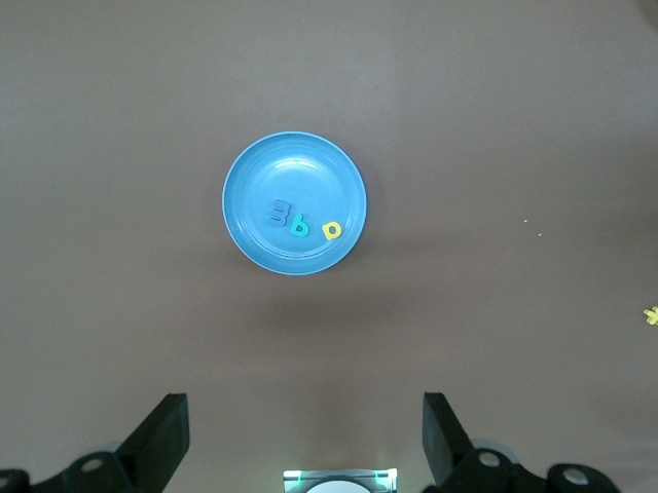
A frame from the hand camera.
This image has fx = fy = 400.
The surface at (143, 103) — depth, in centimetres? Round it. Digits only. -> 54
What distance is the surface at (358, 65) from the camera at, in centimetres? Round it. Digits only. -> 53
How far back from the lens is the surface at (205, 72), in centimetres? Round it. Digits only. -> 53
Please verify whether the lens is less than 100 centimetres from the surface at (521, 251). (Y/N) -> Y
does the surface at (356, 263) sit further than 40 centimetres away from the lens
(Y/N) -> Y
